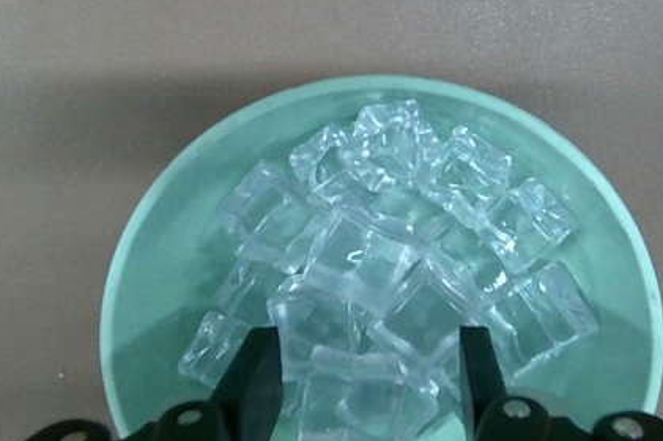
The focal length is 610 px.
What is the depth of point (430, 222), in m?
0.168
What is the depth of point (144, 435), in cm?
11.6
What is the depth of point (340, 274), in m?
0.167
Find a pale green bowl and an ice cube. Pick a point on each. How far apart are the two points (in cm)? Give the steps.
Pale green bowl: at (161, 284), depth ≈ 15.8 cm
Ice cube: at (525, 224), depth ≈ 16.7 cm
Gap across the image ≈ 9.7 cm
Depth gap = 16.7 - 15.8 = 0.9 cm
Distance = √(gap across the image² + depth gap²) = √(9.7² + 0.9²) = 9.7 cm
